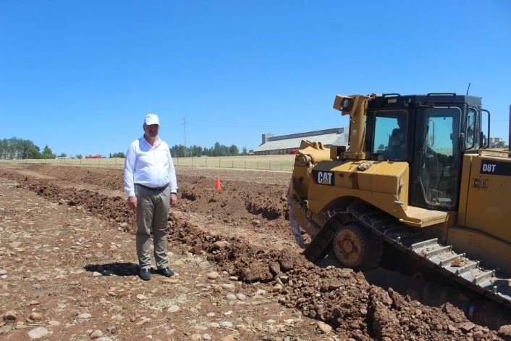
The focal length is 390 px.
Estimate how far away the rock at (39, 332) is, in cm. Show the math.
Edges: (28, 336), (48, 330)
True size ≈ 17.0 cm
Apparent size = √((48 - 28)² + (336 - 330)²) = 21 px
Depth = focal length × true size / apparent size = 390 × 17.0 / 21 = 315.7 cm
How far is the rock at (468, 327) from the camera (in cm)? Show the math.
Edges: (458, 326), (475, 326)
True size ≈ 15.5 cm
Apparent size = 475 - 458 = 17 px
Depth = focal length × true size / apparent size = 390 × 15.5 / 17 = 355.6 cm
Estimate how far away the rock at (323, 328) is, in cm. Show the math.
Edges: (316, 323), (331, 330)
True size ≈ 16.4 cm
Apparent size = √((331 - 316)² + (330 - 323)²) = 17 px
Depth = focal length × true size / apparent size = 390 × 16.4 / 17 = 376.2 cm
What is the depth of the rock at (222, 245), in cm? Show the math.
Edges: (213, 245), (229, 243)
True size ≈ 24.0 cm
Apparent size = √((229 - 213)² + (245 - 243)²) = 16 px
Depth = focal length × true size / apparent size = 390 × 24.0 / 16 = 585.0 cm
